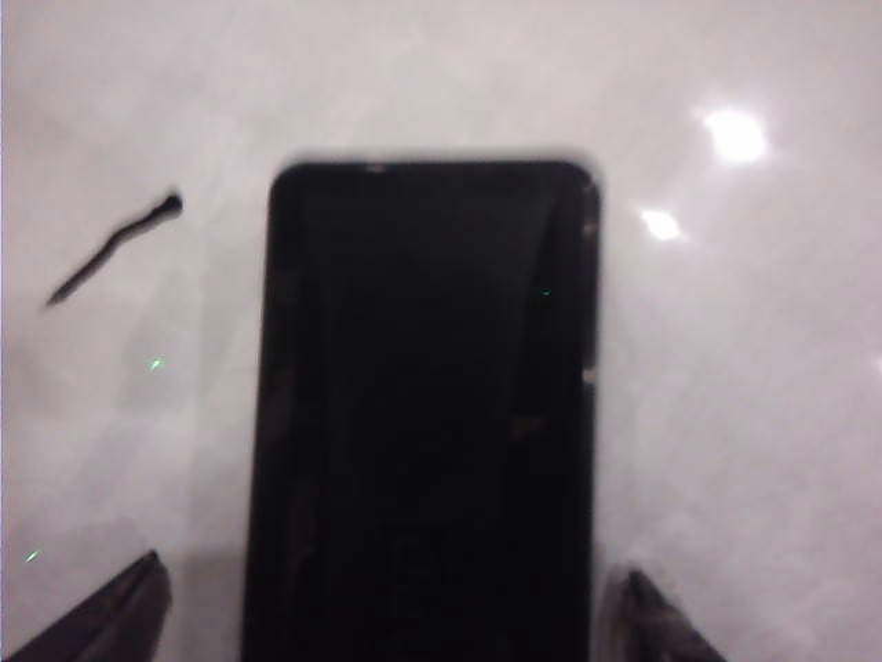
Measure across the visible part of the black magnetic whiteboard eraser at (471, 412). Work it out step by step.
True size ≈ 6.0 cm
Edge pixels: (257, 407), (594, 415)
Size in pixels = √((594 − 257)² + (415 − 407)²) = 337 px
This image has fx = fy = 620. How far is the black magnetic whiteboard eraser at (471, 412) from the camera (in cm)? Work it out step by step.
Distance = focal length × true size ÷ size in pixels = 620 × 6.0 ÷ 337 = 11.0 cm
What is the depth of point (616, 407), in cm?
11.1
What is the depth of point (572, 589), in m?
0.102
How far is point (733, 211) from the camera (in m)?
0.109
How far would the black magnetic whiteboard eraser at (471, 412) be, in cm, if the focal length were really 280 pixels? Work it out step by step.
Distance = focal length × true size ÷ size in pixels = 280 × 6.0 ÷ 337 = 5.0 cm
